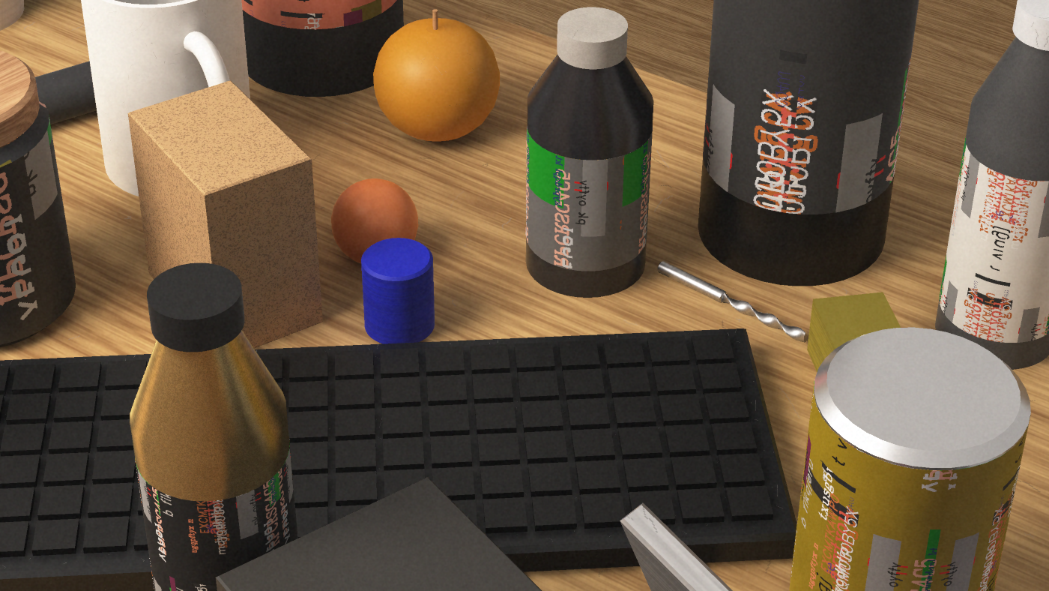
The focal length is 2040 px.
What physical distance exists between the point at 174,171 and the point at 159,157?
1.5 centimetres

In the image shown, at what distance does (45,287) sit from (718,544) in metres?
0.32

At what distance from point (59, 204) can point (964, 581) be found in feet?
1.37

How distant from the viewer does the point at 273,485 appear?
0.68m

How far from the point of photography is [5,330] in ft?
2.88

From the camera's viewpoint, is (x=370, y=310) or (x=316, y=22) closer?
(x=370, y=310)

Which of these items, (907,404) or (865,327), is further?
(865,327)

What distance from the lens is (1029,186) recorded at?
0.82m

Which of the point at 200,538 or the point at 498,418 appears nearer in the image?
the point at 200,538

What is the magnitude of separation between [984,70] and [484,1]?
0.68m

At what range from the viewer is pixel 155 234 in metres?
0.90

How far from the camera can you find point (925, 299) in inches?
36.22

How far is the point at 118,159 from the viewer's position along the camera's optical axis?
38.38 inches

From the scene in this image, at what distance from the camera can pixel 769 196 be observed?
0.90 metres

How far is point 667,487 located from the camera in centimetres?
79.7

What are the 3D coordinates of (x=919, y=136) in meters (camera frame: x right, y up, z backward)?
(0.495, 0.199, -2.548)

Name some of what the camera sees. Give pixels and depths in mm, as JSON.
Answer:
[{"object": "bottle", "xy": [208, 435], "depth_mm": 656}]

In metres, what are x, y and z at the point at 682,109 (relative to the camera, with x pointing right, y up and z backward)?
(0.081, 0.096, -1.046)
